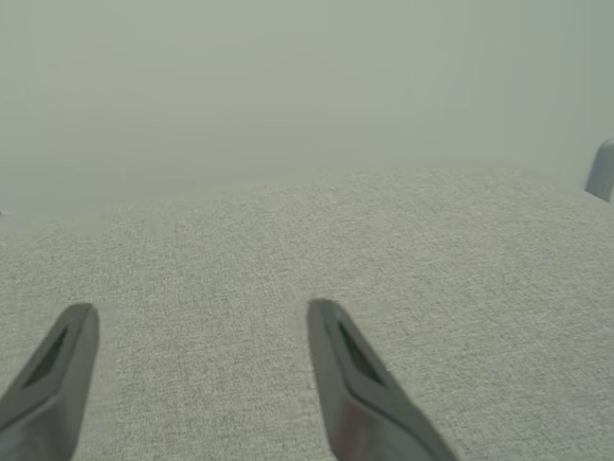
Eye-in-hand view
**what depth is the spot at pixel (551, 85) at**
About 877 mm

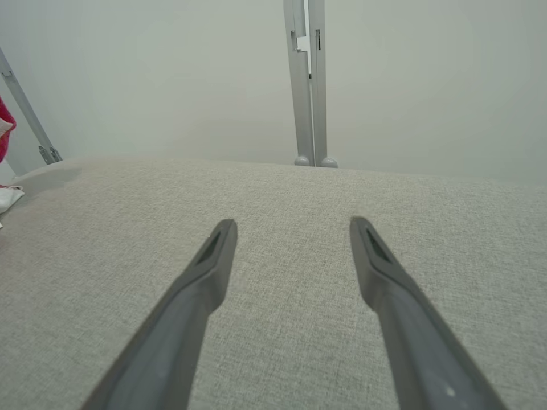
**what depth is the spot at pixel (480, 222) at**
About 222 mm

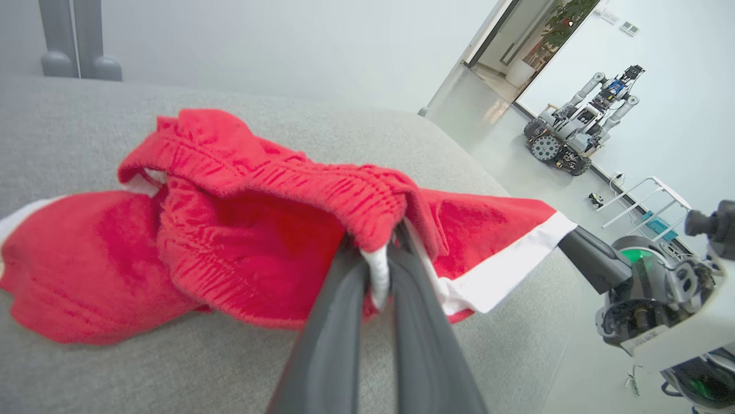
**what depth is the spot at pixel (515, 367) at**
About 277 mm

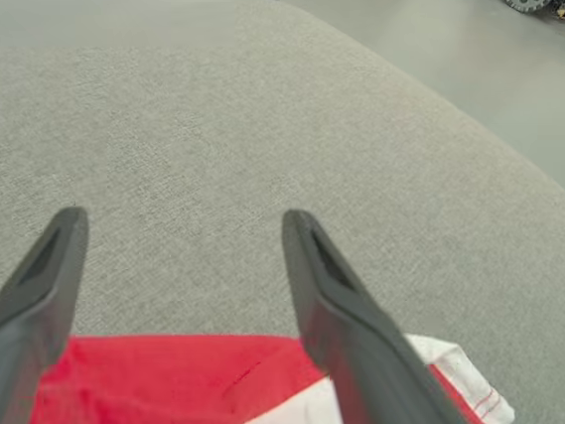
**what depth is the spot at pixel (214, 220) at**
About 282 mm

